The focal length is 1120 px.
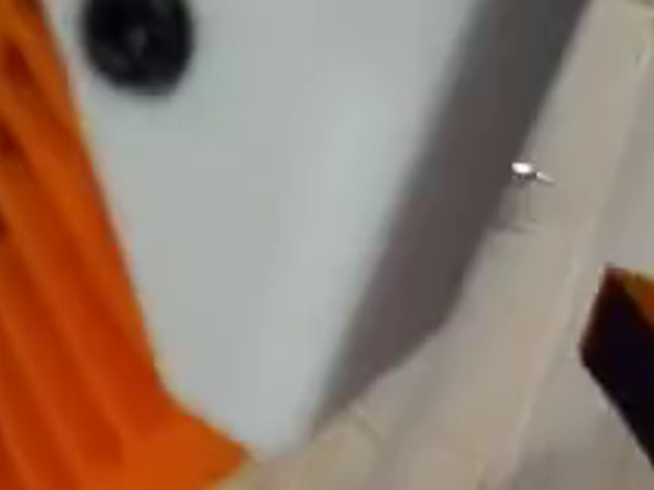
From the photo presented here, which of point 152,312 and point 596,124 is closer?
point 152,312

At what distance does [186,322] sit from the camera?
0.338 feet

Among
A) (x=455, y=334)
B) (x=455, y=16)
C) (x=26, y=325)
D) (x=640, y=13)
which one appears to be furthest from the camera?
(x=640, y=13)

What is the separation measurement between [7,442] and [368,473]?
27.8cm

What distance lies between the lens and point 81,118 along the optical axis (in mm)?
103

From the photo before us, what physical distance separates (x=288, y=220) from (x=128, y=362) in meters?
0.03

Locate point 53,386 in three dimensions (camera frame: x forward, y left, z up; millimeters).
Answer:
(124, 31, -16)

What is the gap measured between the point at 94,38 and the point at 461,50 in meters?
0.03

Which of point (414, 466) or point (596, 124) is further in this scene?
point (596, 124)

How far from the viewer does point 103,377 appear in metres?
0.12

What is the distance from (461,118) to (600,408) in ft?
1.25

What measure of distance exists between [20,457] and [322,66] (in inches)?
2.56

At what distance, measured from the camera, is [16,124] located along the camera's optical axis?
0.12 metres

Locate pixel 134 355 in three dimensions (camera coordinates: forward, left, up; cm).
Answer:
(11.9, 2.0, -1.2)

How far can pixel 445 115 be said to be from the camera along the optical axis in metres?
0.09

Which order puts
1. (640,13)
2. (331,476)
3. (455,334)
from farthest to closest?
(640,13) → (455,334) → (331,476)

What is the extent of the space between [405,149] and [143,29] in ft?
0.08

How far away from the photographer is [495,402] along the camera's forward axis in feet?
1.46

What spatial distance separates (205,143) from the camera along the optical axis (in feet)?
0.32

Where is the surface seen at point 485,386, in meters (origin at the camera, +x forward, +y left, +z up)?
(0.452, -0.058, -0.054)

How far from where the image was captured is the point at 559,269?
531 millimetres

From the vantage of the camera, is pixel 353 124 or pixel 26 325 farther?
pixel 26 325

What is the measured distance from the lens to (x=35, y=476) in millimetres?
129
